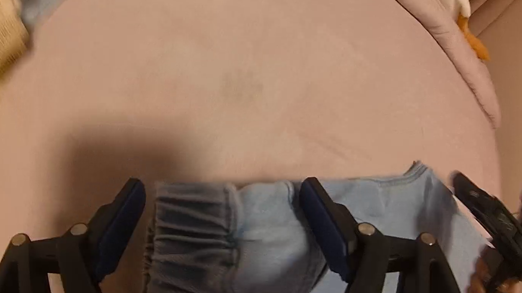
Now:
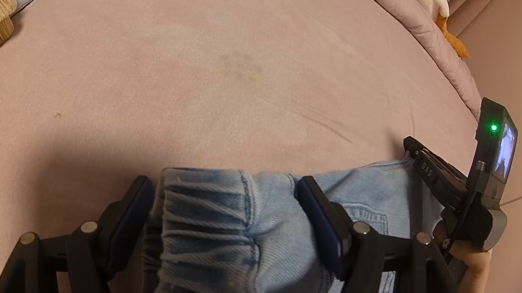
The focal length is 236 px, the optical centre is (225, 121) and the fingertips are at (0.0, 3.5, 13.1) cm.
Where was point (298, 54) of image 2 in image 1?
[302, 67]
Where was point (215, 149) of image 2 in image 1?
[212, 168]
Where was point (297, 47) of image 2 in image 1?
[302, 59]
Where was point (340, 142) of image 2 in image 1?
[336, 159]
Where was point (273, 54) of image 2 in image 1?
[276, 69]
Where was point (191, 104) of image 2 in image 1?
[192, 125]
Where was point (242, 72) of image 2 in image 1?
[243, 90]
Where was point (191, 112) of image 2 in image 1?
[192, 133]
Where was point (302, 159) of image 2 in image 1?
[295, 176]
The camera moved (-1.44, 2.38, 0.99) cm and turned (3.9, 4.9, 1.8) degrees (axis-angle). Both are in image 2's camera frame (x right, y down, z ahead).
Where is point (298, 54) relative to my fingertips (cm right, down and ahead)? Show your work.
Same point in image 1: (302, 67)
Lens distortion: small
Without the rotation = (302, 67) rotated by (-3.9, -4.9, -1.8) degrees = (278, 83)
Disparity in y = 83 − 54 = 29 px
Pixels from centre = 83 − 121 = -38 px
Depth = (focal length × move down − pixels from centre × move ahead) ÷ disparity = (236 × 2.38 − (-38) × 0.99) ÷ 29 = (561.68 − (-37.62)) ÷ 29 = 599.3 ÷ 29 = 20.7 cm
Right of the camera ≈ 6.8 cm
Down from the camera ≈ -6.2 cm
Offset = (right, down, depth) − fingertips = (6.8, -6.2, 20.7) − (0.0, 3.5, 13.1) = (6.8, -9.7, 7.6) cm
Between the fingers? no
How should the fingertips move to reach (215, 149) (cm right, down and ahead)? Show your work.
Same point in image 1: (212, 168)
Lens distortion: small
Without the rotation = (212, 168) rotated by (-3.9, -4.9, -1.8) degrees = (193, 186)
Disparity in y = 186 − 149 = 37 px
Pixels from centre = 186 − 121 = 65 px
Depth = (focal length × move down − pixels from centre × move ahead) ÷ disparity = (236 × 2.38 − 65 × 0.99) ÷ 37 = (561.68 − 64.35) ÷ 37 = 497.33 ÷ 37 = 13.4 cm
Right of the camera = (x − centre x) × depth ÷ focal length = (215 − 225) × 13.4 ÷ 236 = -0.6 cm
Down from the camera = (y − centre y) × depth ÷ focal length = (149 − 121) × 13.4 ÷ 236 = 1.6 cm
Offset = (right, down, depth) − fingertips = (-0.6, 1.6, 13.4) − (0.0, 3.5, 13.1) = (-0.6, -1.9, 0.3) cm
Between the fingers? maybe
